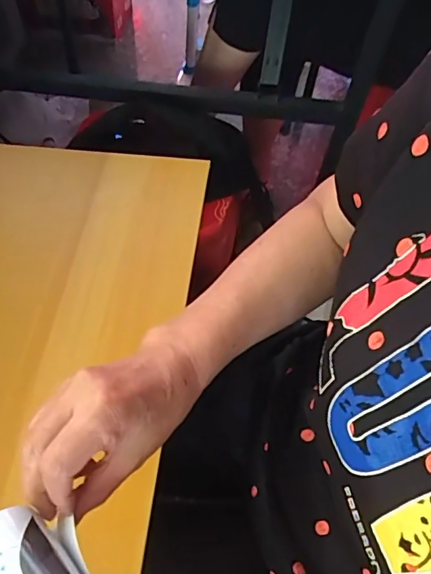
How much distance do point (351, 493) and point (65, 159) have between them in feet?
1.524

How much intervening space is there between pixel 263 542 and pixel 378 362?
9.35 inches

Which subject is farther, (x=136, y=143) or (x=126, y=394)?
(x=136, y=143)

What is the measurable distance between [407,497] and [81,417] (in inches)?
6.47

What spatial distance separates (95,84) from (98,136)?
3.37 inches

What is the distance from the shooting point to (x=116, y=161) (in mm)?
560

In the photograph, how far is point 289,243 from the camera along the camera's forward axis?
15.84 inches

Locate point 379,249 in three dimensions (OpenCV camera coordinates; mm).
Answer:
(84, -18, 270)

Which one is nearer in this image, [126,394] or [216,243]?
[126,394]

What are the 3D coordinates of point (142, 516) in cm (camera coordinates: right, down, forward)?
(-5.5, 16.9, 33.7)

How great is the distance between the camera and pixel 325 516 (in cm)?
33.1

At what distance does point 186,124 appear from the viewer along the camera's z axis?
747 mm

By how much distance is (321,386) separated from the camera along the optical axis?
0.946 ft

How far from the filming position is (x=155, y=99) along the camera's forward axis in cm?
72.5

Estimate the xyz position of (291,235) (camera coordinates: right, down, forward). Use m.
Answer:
(0.058, -0.040, 0.408)

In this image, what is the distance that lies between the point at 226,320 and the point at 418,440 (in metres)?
0.148

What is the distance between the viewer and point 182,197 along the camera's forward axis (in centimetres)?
55.9

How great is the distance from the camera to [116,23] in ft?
5.651

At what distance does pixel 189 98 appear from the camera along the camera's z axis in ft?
2.439

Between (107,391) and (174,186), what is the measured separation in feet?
1.143
